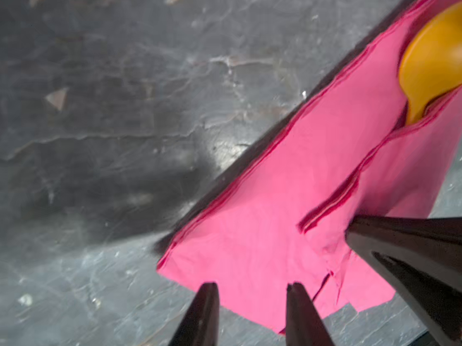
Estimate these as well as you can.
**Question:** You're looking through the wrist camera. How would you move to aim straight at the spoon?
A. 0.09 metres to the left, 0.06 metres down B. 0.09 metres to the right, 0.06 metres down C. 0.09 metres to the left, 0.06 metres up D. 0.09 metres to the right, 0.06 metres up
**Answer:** D

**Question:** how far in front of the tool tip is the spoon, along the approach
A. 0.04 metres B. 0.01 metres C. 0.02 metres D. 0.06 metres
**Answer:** D

